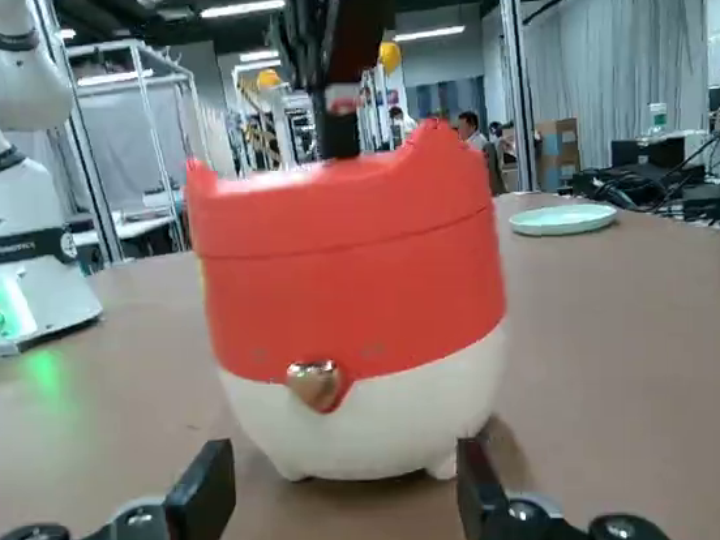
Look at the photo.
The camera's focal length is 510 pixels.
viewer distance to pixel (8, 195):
67 cm.
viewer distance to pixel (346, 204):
22 cm.
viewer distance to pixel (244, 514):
28 cm.
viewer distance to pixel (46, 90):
70 cm.
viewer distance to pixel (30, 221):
68 cm.
